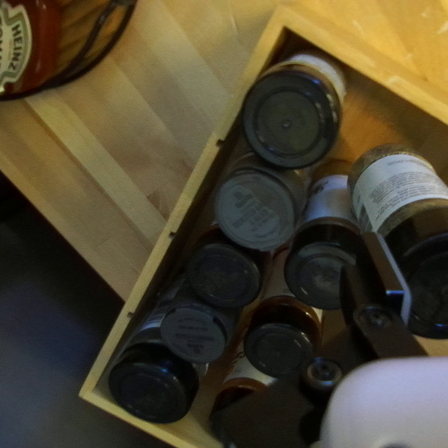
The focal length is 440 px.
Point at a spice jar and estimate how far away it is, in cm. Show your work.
Position in the image: (295, 95)
Opposite edges: (245, 98), (340, 116)
Apparent span = √((340 - 245)² + (116 - 98)²) = 97 px
True span ≈ 4.3 cm
Depth = focal length × true span / apparent span = 440 × 4.3 / 97 = 19.5 cm
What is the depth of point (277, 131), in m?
0.20
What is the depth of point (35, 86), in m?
0.29
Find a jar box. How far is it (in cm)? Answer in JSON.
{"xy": [398, 109], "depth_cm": 28.3}
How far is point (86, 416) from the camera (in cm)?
50.0
